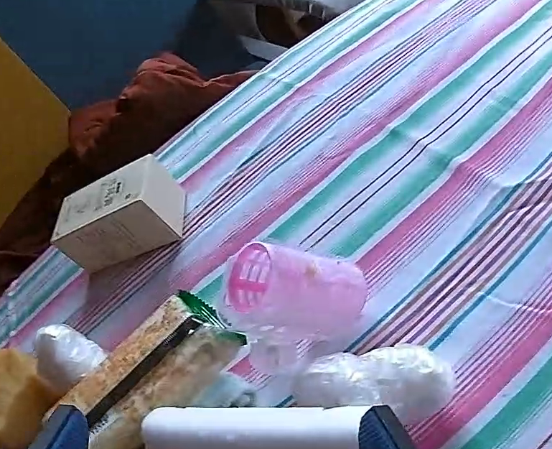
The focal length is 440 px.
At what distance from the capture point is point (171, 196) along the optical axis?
13.34 inches

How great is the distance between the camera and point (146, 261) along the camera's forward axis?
33.4 centimetres

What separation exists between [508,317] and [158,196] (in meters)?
0.250

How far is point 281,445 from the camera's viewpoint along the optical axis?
0.479 feet

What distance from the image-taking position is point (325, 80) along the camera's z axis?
1.252 feet

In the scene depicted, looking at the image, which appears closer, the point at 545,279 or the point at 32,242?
the point at 545,279

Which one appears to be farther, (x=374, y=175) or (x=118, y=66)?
(x=118, y=66)

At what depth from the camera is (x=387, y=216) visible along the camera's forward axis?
0.262 meters

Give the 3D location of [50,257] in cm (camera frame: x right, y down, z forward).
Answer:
(-22.8, 2.9, 40.7)

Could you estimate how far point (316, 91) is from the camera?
37.6 cm

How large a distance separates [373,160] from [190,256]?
0.147 meters

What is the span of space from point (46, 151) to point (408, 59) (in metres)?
0.752

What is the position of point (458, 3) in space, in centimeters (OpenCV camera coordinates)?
(18.8, -22.8, 38.1)

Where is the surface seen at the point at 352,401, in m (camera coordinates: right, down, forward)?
(0.032, 0.068, 0.162)

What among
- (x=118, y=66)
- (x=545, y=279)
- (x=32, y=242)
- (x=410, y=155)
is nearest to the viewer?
(x=545, y=279)

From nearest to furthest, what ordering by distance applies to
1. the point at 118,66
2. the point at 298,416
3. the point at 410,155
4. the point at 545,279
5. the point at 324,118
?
the point at 298,416 → the point at 545,279 → the point at 410,155 → the point at 324,118 → the point at 118,66

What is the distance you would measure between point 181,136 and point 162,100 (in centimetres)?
5.9

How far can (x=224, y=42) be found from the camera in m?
0.889

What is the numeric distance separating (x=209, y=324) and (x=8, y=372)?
0.153 m

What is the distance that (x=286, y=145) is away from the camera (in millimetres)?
347

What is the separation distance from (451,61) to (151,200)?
0.869ft

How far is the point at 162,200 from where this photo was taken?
327 mm

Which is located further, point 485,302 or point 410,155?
point 410,155
